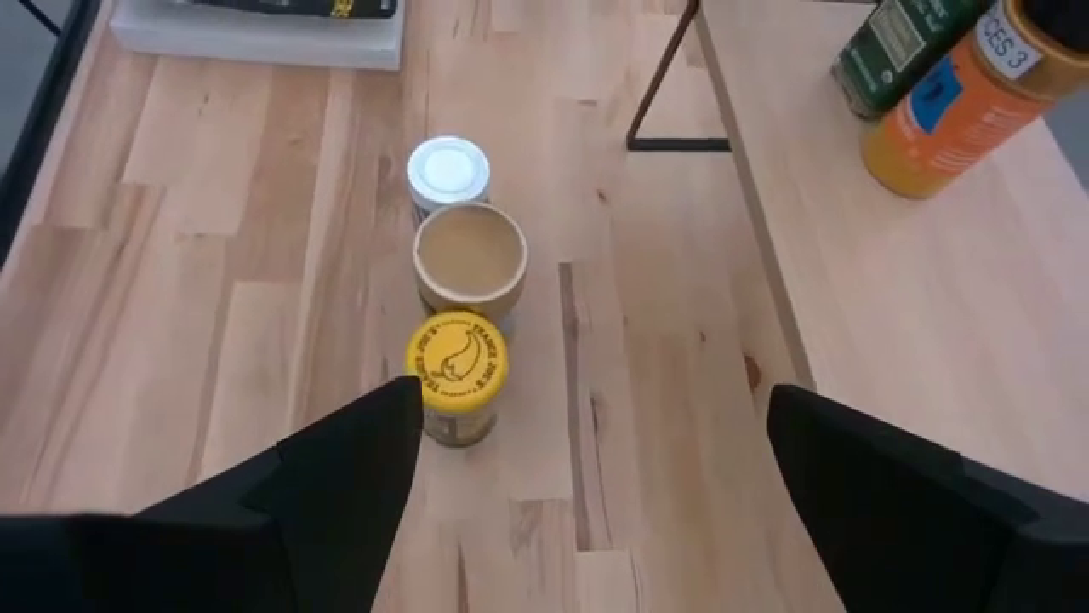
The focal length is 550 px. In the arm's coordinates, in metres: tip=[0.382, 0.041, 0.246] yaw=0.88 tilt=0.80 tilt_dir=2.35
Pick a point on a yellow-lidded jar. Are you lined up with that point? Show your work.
Yellow-lidded jar: at (455, 356)
Spot straight below the gripper: (523, 518)
Offset right in the picture ≈ -0.040 m
Offset up in the picture ≈ 0.061 m
Picture right, in the arm's axes = (cos(yaw), sin(yaw)) = (cos(0.88), sin(0.88)) = (0.637, 0.771)
Picture up, in the arm's axes = (-sin(yaw), cos(yaw)) = (-0.771, 0.637)
Move = offset right * picture right + offset up * picture up = -0.040 * (0.637, 0.771) + 0.061 * (-0.771, 0.637) = (-0.073, 0.008) m
Target = tip + move = (0.382, 0.041) + (-0.073, 0.008) = (0.309, 0.049) m
Length of the move = sqrt((-0.073)^2 + 0.008^2) = 0.073 m
Lined up (within 0.02 m)? 0.073 >= 0.02, so no
